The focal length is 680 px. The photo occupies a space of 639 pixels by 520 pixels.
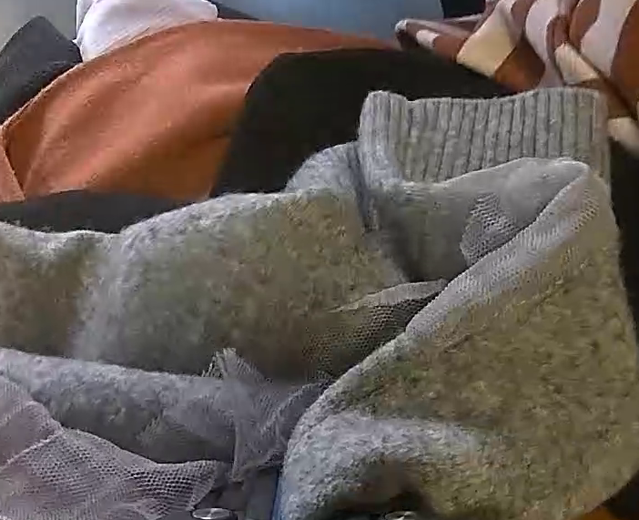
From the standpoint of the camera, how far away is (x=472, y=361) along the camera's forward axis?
0.406 feet

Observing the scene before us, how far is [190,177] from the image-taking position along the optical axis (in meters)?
0.250

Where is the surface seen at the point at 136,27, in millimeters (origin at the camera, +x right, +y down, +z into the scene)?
(-90, -117, 316)

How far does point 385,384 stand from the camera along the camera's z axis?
12.2cm

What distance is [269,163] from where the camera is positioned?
0.231 meters

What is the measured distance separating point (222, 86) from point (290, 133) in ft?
0.158

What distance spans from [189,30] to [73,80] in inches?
2.34

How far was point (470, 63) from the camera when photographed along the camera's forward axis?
0.258 m

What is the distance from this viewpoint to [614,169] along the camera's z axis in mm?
208

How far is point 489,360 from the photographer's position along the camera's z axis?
124 mm

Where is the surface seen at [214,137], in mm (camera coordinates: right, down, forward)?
(-40, -47, 253)

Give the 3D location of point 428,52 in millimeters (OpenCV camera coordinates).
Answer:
(43, -84, 262)

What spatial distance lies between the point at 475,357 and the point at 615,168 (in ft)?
0.391

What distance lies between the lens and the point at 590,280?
5.02 inches

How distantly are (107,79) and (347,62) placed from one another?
0.112m

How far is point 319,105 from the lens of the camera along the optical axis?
0.239 m
